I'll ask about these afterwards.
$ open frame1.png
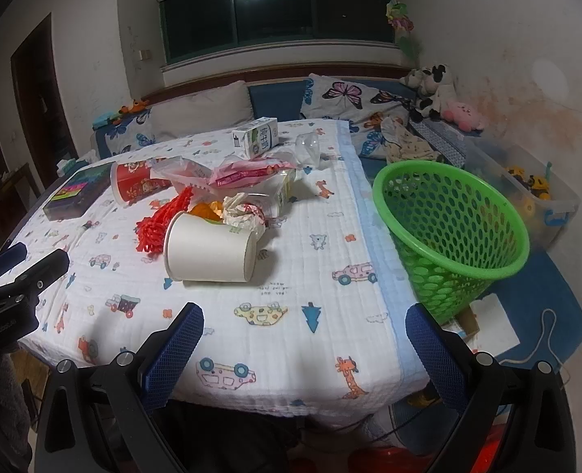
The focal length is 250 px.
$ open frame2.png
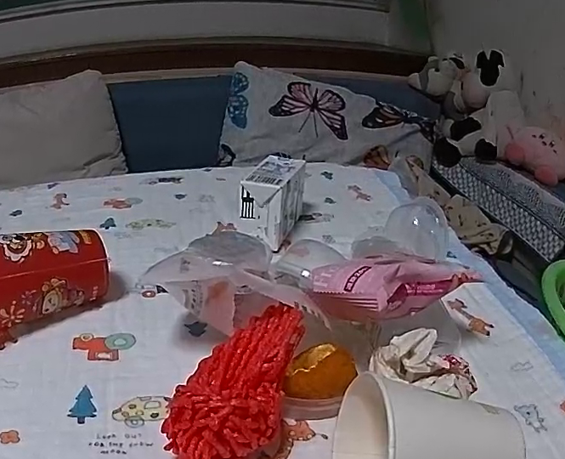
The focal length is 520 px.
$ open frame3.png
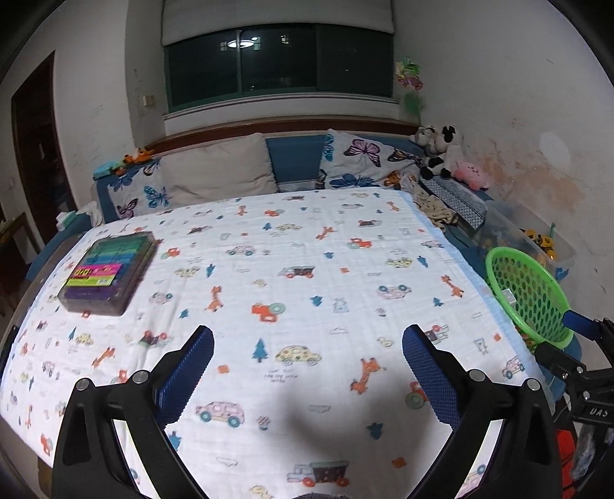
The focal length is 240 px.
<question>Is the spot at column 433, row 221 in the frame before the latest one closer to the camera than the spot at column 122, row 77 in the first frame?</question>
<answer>yes</answer>
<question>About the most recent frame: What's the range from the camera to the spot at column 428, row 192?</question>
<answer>48.8 in</answer>
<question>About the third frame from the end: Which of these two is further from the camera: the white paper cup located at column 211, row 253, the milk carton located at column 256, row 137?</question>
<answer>the milk carton</answer>
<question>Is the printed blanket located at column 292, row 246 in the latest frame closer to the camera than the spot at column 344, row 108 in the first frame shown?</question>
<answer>yes</answer>
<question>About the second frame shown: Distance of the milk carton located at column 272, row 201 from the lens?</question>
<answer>18.7 in</answer>
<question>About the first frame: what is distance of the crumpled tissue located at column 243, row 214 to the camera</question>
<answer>11.3 in</answer>
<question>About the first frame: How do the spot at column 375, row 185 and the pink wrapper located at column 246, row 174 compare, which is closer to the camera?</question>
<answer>the pink wrapper located at column 246, row 174</answer>
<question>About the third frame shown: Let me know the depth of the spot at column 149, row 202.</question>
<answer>42.5 in</answer>
